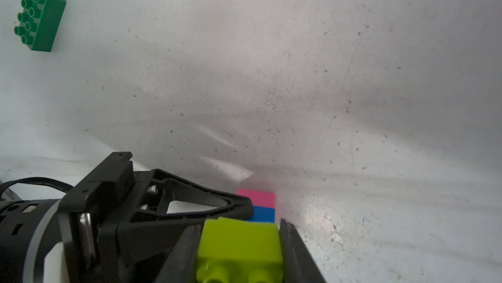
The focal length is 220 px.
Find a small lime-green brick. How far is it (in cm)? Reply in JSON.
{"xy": [239, 251], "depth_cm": 7.4}
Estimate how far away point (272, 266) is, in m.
0.073
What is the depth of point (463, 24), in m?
0.126
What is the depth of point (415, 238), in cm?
14.8
